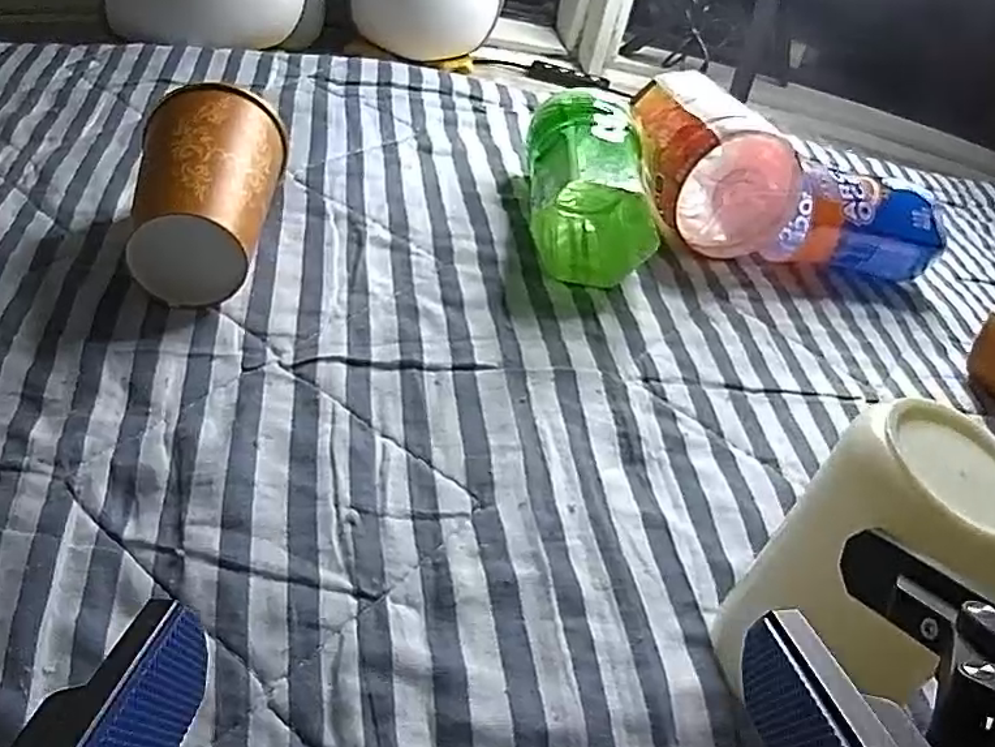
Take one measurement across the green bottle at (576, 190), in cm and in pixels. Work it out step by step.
Physical size: about 5.8 cm
Endpoints: (529, 201), (642, 176)
Size in the image = sqrt((642 - 529)^2 + (201 - 176)^2) = 116 px
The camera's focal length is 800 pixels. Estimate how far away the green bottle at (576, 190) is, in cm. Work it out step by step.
Depth = focal length * physical size / size in the image = 800 * 5.8 / 116 = 40.0 cm
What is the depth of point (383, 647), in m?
0.23
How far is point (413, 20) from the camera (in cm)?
59.2
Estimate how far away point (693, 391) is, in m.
0.36
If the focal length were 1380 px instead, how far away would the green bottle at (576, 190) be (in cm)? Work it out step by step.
Depth = focal length * physical size / size in the image = 1380 * 5.8 / 116 = 69.0 cm
